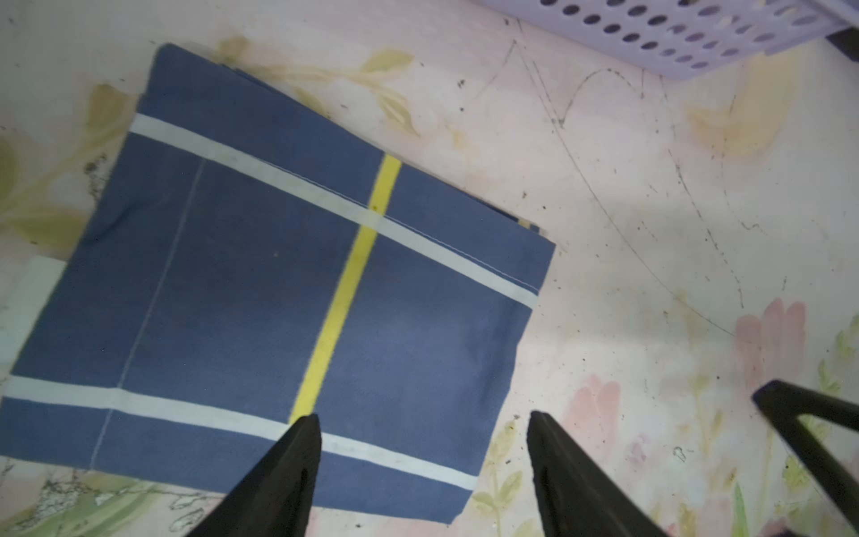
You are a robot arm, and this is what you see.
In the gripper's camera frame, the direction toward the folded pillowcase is up.
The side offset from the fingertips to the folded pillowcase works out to 7.4 cm to the left.
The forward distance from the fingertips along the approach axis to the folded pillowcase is 5.5 cm.
